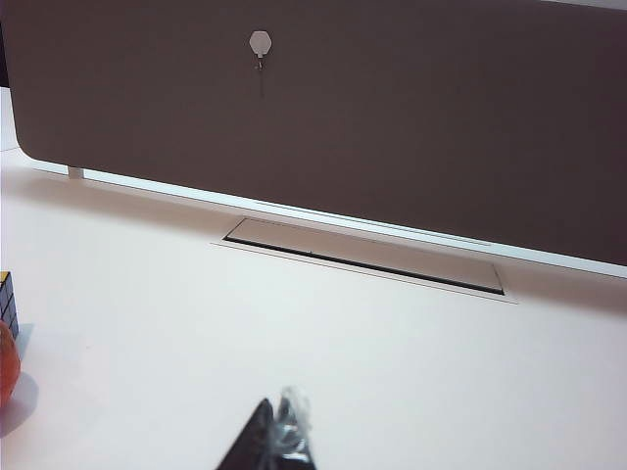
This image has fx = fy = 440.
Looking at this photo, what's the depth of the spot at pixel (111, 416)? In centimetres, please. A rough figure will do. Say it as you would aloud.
Thirty-one centimetres.
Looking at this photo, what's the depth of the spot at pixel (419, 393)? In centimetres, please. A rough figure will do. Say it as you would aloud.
Thirty-seven centimetres.
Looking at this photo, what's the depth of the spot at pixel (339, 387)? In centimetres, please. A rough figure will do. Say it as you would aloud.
Thirty-seven centimetres.
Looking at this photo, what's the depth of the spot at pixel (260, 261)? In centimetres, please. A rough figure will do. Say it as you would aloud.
Fifty-five centimetres.
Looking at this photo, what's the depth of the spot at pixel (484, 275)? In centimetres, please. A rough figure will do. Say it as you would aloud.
Sixty centimetres.
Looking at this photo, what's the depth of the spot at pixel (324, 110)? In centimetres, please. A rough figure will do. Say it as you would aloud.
Sixty-four centimetres.
